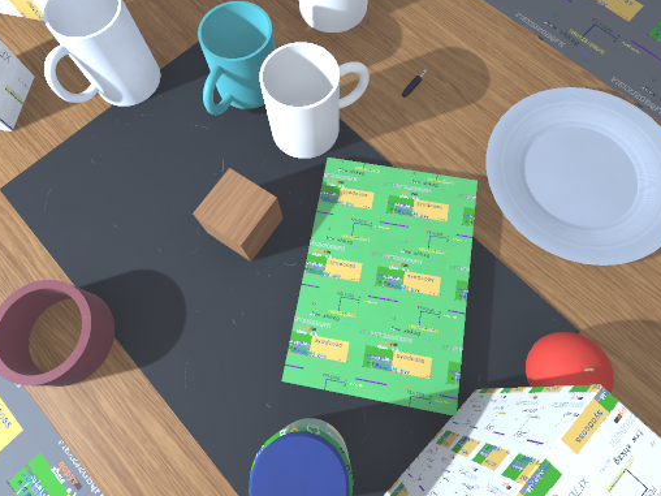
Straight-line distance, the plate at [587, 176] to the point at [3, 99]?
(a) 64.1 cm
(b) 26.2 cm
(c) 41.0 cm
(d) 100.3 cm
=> (a)
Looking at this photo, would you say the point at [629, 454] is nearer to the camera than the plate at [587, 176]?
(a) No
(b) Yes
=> (b)
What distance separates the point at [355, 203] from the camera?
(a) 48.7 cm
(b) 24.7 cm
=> (a)
